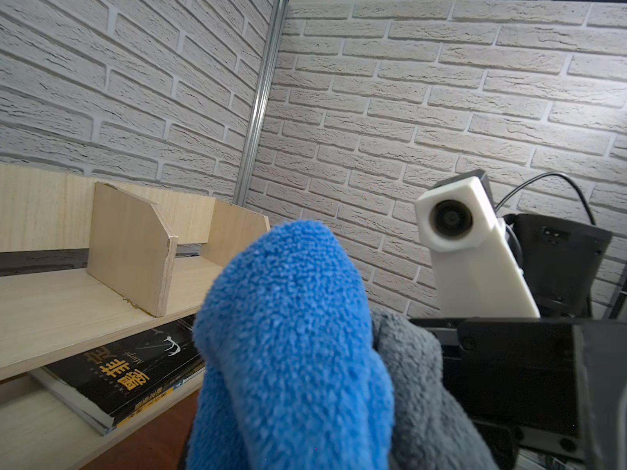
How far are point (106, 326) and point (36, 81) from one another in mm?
444

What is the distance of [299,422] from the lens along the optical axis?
0.196 ft

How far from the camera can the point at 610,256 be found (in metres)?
0.522

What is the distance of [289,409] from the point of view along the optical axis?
0.198 ft

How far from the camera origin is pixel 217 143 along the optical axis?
78.2cm

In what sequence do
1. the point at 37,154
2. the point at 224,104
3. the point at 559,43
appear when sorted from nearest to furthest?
the point at 37,154 < the point at 559,43 < the point at 224,104

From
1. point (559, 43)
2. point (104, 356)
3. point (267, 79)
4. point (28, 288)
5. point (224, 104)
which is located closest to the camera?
point (28, 288)

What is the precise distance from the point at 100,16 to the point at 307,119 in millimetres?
489

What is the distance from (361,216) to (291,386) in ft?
2.331

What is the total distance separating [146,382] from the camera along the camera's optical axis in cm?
33.8

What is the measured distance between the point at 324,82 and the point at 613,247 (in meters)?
0.796

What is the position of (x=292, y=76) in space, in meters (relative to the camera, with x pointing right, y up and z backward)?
(-0.063, 0.465, -0.837)

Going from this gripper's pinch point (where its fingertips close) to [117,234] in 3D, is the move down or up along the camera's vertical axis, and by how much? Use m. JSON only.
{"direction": "up", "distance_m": 0.052}

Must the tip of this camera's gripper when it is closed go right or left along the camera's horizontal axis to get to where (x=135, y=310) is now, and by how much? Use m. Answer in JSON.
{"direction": "left", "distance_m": 0.204}

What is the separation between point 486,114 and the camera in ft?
1.990

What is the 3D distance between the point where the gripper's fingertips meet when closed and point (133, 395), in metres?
0.335

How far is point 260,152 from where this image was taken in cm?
90.2

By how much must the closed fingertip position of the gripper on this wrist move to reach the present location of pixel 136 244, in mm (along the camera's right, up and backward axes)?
(-207, 41, -217)

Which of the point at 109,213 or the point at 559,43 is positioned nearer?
the point at 109,213

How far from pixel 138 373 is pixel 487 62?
2.877 feet

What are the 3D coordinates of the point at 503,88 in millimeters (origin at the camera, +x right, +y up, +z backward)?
(442, 318, -590)

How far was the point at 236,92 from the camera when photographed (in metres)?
0.789

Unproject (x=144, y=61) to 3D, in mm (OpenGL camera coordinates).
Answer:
(-349, 338, -568)

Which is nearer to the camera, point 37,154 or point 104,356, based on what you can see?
point 104,356

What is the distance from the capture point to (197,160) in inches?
29.16

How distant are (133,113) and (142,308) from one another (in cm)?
45.6

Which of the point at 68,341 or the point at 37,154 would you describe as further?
the point at 37,154
